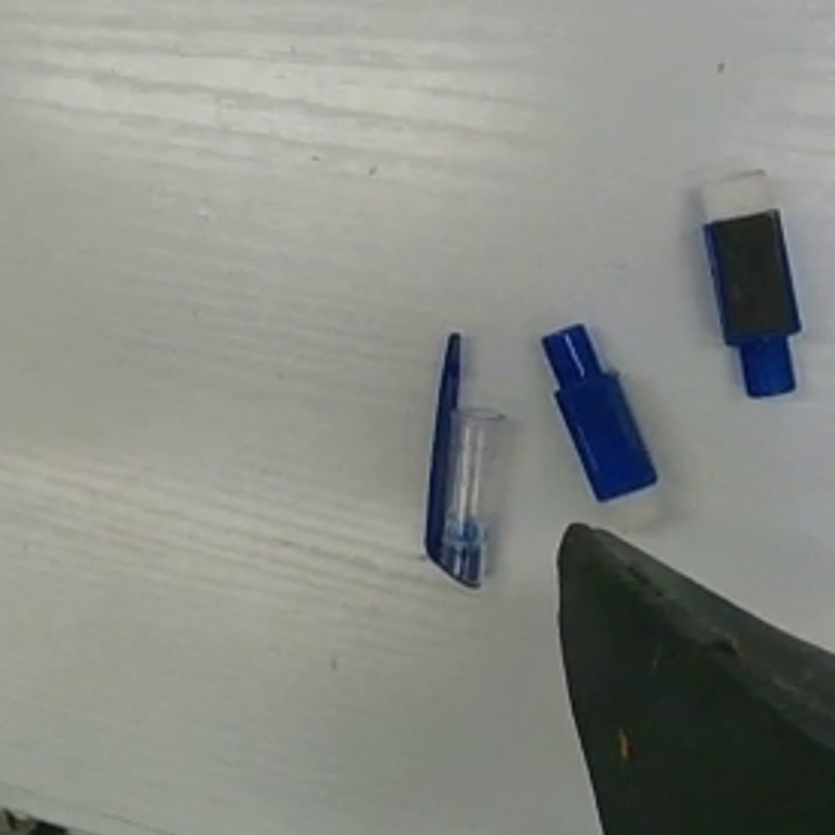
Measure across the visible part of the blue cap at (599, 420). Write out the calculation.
Real size: about 3.2 cm
Edge pixels: (564, 332), (628, 492)
Size in pixels = sqrt((628 - 564)^2 + (492 - 332)^2) = 172 px
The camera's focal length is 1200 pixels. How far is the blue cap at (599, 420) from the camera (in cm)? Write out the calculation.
Depth = focal length * real size / size in pixels = 1200 * 3.2 / 172 = 22.3 cm
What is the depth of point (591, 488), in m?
0.226
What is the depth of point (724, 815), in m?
0.097
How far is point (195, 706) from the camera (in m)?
0.271
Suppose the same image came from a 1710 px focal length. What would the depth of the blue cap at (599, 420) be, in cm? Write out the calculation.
Depth = focal length * real size / size in pixels = 1710 * 3.2 / 172 = 31.8 cm
